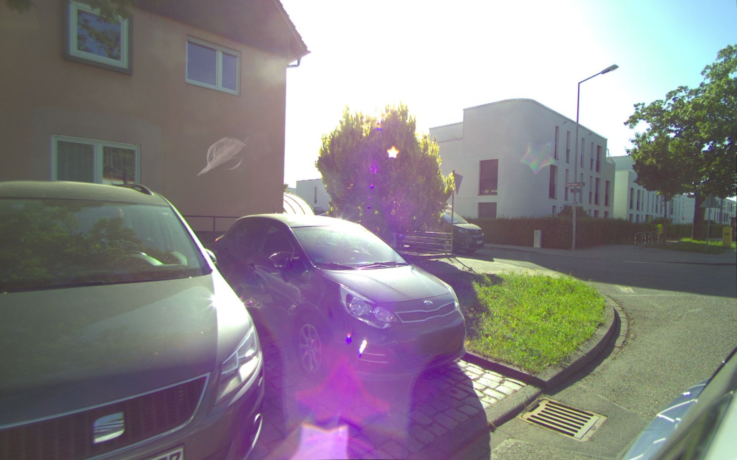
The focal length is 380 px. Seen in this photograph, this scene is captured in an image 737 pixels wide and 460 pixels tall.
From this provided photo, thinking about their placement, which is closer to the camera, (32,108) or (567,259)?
(32,108)

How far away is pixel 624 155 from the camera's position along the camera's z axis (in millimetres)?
44434

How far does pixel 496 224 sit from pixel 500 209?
11.5 ft

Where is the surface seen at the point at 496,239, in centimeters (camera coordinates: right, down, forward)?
(787, 81, 2263)

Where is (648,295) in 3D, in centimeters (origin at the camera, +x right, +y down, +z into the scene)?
(591, 140, 790)

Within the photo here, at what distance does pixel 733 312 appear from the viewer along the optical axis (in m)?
6.37

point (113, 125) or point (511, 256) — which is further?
point (511, 256)

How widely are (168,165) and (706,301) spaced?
12556mm

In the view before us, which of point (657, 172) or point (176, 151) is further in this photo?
point (657, 172)

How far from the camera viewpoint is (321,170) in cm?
1200

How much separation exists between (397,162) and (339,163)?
1.75 m

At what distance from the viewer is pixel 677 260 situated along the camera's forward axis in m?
14.4

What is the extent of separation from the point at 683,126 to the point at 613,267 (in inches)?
1073

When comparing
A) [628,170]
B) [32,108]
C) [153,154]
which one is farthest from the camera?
[628,170]

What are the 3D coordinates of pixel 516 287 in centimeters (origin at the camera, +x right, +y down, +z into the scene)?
(321, 125, 800)

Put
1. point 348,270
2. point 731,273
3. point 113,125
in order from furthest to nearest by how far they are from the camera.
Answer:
point 731,273 → point 113,125 → point 348,270

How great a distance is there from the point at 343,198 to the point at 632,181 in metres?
42.4

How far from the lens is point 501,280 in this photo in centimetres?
862

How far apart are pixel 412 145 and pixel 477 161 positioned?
1642cm

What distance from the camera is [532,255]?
1562cm

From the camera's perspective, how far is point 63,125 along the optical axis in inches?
347

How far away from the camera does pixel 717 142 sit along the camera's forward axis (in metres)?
26.9

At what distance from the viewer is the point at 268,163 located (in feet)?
40.4
